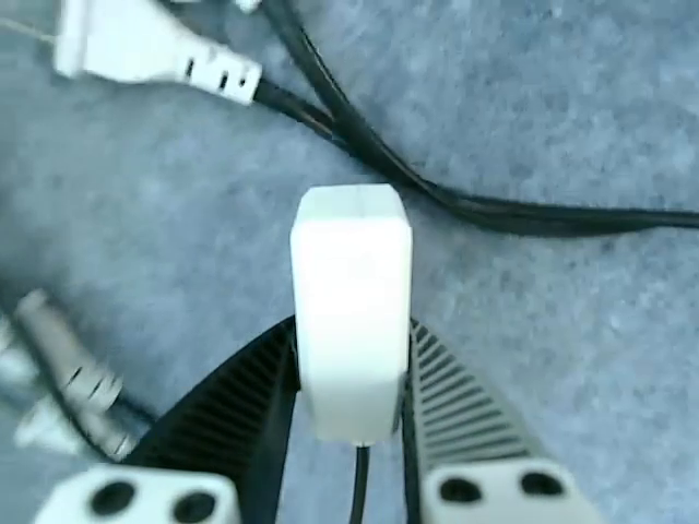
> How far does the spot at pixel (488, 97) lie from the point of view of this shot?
about 12.0 cm
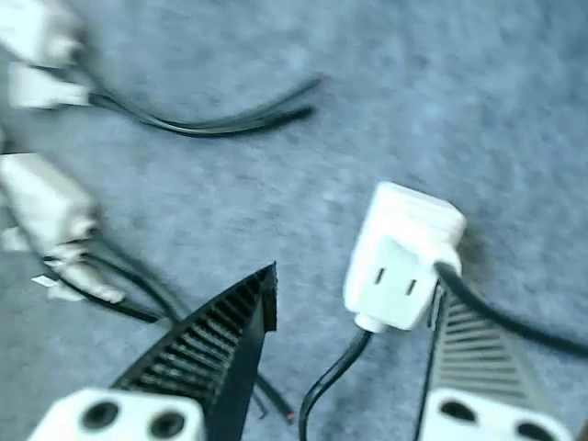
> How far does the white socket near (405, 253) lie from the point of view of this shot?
about 14.9 cm
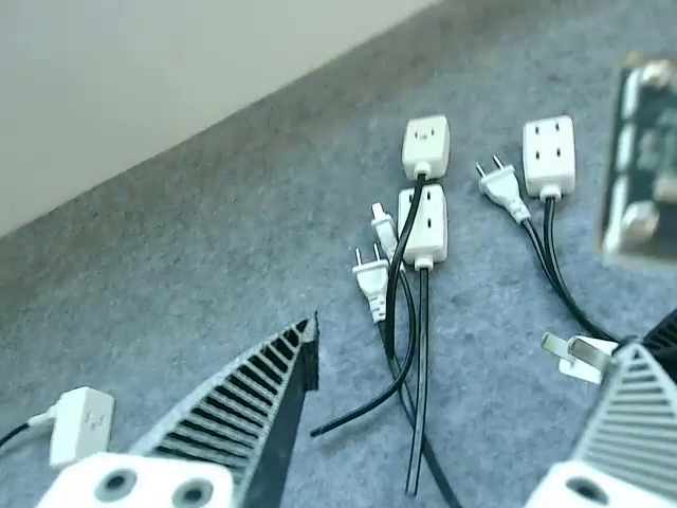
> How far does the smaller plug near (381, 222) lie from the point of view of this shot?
about 30.9 cm
